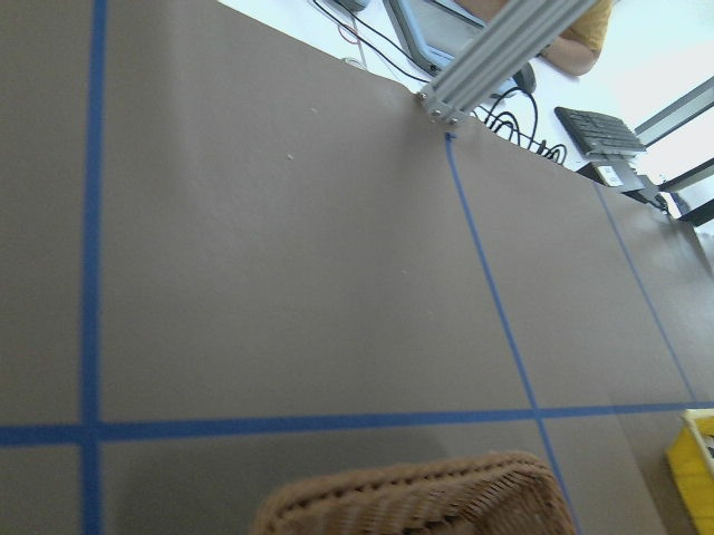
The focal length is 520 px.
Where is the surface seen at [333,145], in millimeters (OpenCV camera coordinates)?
(-24, -122, 510)

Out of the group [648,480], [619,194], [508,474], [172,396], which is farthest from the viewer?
[619,194]

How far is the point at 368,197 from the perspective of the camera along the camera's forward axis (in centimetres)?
50.7

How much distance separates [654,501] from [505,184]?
41.1 cm

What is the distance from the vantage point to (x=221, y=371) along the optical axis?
33.3 centimetres

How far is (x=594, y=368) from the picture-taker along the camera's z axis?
61.7cm

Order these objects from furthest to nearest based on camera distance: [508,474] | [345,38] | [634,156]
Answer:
[634,156]
[345,38]
[508,474]

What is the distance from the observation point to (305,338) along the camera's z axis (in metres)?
0.385

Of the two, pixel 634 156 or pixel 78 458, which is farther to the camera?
pixel 634 156

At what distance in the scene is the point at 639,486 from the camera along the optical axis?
560 millimetres

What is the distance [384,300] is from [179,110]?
0.229 m

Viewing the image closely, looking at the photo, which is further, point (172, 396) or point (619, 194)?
point (619, 194)

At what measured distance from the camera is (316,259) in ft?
1.404

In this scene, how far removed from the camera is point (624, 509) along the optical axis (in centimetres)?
52.3

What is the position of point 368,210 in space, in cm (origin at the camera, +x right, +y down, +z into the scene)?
(1.1, -5.7, 49.8)

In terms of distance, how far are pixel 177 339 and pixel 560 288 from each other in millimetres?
500

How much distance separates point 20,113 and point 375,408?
1.033 feet

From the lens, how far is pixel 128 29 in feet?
1.363

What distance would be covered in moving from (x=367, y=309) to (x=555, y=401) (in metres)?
0.244

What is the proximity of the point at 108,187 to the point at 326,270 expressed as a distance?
0.565 feet

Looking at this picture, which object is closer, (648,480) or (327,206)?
(327,206)

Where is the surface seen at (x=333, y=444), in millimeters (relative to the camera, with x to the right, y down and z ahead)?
(-17, 121, 359)

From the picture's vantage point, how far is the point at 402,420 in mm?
405
